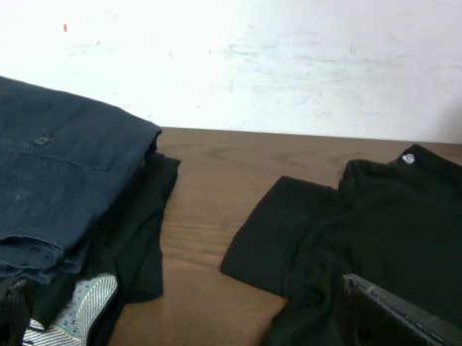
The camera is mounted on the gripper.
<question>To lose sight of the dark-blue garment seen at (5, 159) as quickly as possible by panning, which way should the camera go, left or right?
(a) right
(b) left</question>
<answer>(a) right</answer>
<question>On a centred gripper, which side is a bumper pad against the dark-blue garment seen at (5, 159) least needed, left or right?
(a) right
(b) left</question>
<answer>(a) right</answer>
